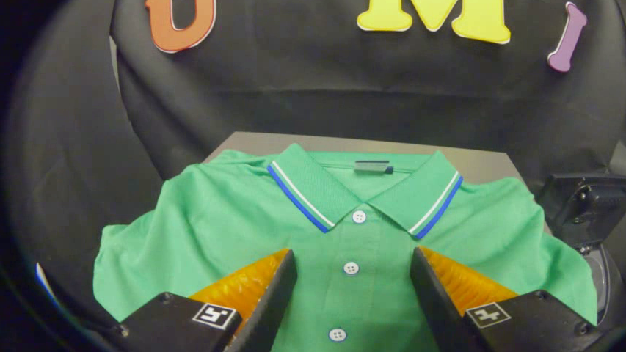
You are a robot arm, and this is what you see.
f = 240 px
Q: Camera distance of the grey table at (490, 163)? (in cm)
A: The grey table at (490, 163) sits about 22.0 cm away.
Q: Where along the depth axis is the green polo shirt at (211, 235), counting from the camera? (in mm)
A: The green polo shirt at (211, 235) sits about 169 mm away.
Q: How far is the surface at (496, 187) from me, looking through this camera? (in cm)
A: I'd say 16.6 cm.
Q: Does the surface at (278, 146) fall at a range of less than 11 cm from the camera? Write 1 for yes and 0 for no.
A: 0
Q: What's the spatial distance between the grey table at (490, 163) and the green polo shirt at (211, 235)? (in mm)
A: Best guess: 300 mm.
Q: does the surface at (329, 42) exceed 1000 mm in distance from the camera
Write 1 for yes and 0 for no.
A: 0
